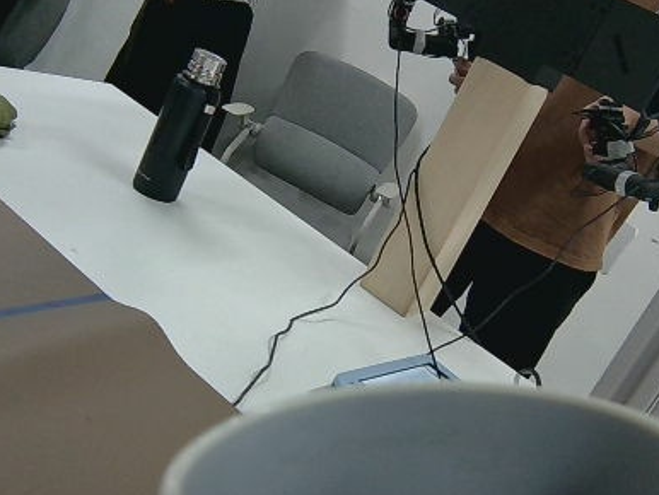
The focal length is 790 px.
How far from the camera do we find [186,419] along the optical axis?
0.575 m

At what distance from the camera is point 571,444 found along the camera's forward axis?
0.151m

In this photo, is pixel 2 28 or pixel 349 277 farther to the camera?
pixel 2 28

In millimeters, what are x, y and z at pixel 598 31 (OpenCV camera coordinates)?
(355, -285, 1020)

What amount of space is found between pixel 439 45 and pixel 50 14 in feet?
4.763

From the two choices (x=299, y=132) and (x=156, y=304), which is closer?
(x=156, y=304)

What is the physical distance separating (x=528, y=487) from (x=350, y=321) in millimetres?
953

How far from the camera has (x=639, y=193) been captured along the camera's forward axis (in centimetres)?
111.2

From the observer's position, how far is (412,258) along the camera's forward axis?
1191mm

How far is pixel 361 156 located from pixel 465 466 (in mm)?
2373

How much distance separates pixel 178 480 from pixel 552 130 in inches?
55.82

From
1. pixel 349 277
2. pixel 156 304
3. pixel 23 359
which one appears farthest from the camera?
pixel 349 277

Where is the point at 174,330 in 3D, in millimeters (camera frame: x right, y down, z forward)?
(-170, 91, 884)

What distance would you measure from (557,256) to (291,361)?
74.0 centimetres

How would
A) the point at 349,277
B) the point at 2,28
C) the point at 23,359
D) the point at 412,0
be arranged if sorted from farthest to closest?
the point at 2,28 > the point at 349,277 > the point at 412,0 > the point at 23,359

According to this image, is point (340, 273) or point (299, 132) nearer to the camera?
point (340, 273)

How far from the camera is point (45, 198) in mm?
1030

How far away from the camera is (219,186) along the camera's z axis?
1.366 meters

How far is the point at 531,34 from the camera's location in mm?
1070

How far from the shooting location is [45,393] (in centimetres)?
53.5

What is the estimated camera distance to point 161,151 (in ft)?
3.803

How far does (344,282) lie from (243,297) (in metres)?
0.242

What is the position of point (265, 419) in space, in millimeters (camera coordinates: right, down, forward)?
(-12, 31, 145)
